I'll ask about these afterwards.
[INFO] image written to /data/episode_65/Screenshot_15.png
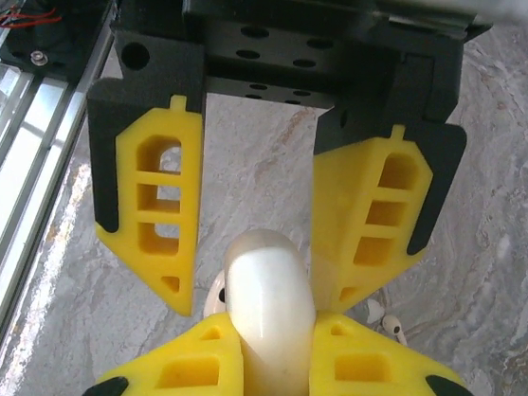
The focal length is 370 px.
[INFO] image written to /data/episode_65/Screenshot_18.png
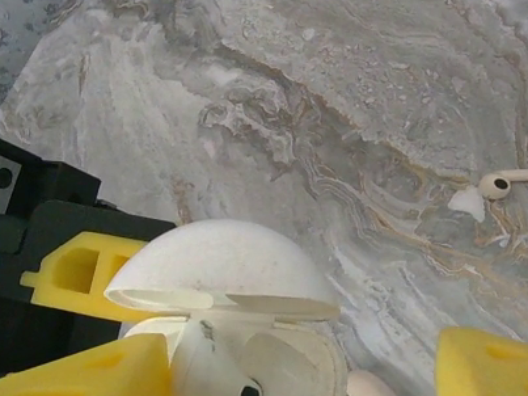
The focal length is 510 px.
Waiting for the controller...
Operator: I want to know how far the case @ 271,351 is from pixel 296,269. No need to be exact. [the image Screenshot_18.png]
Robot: 0.02 m.
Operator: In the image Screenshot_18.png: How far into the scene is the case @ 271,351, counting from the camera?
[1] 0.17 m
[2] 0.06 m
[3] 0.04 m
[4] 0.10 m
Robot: [4]
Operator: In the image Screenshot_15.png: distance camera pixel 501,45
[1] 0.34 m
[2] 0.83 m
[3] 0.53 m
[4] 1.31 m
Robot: [3]
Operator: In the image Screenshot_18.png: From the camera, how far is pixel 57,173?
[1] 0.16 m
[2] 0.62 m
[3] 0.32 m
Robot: [1]
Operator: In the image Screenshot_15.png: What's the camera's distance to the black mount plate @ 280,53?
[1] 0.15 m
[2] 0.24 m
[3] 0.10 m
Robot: [3]
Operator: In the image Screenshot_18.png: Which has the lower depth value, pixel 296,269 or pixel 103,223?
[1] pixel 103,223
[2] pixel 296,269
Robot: [2]
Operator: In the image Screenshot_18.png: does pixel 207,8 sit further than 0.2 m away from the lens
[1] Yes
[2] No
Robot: [1]
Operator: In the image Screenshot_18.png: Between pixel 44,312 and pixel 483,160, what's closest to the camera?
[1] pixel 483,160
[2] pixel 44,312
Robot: [2]
